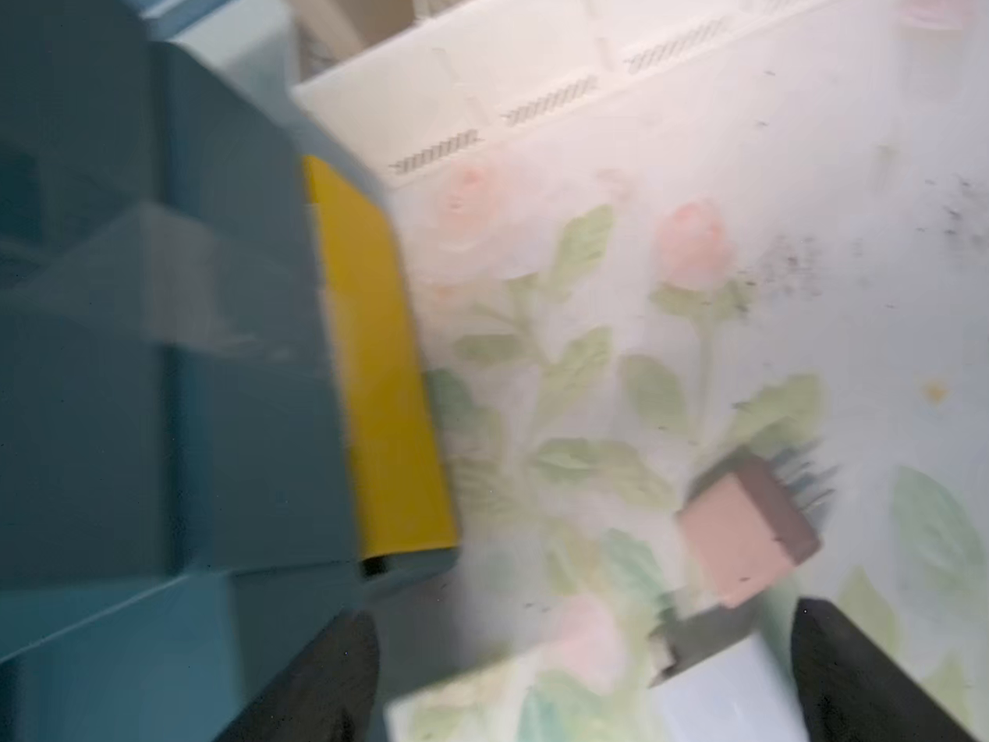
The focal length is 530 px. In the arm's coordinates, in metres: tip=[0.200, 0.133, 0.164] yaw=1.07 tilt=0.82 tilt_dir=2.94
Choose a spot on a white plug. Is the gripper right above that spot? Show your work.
White plug: pixel (729, 701)
Going straight down, the gripper lands at: (675, 551)
Error right in the picture ≈ 0.020 m
Error up in the picture ≈ -0.053 m
Picture right, in the arm's axes = (cos(yaw), sin(yaw)) = (cos(1.07), sin(1.07)) = (0.480, 0.877)
Picture up, in the arm's axes = (-sin(yaw), cos(yaw)) = (-0.877, 0.480)
Move = error right * picture right + error up * picture up = 0.020 * (0.480, 0.877) + (-0.053) * (-0.877, 0.480) = (0.056, -0.008) m
Goal = tip + move = (0.200, 0.133) + (0.056, -0.008) = (0.256, 0.125) m
Distance to move = sqrt(0.056^2 + (-0.008)^2) = 0.057 m
Lined up (within 0.02 m)? 0.057 >= 0.02, so no
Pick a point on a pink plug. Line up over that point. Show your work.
Pink plug: pixel (747, 530)
Going straight down, the gripper lands at: (675, 551)
Error right in the picture ≈ 0.033 m
Error up in the picture ≈ 0.011 m
Picture right, in the arm's axes = (cos(yaw), sin(yaw)) = (cos(1.07), sin(1.07)) = (0.480, 0.877)
Picture up, in the arm's axes = (-sin(yaw), cos(yaw)) = (-0.877, 0.480)
Move = error right * picture right + error up * picture up = 0.033 * (0.480, 0.877) + 0.011 * (-0.877, 0.480) = (0.006, 0.034) m
Goal = tip + move = (0.200, 0.133) + (0.006, 0.034) = (0.206, 0.167) m
Distance to move = sqrt(0.006^2 + 0.034^2) = 0.035 m
Lined up already (within 0.02 m)? 0.035 >= 0.02, so no
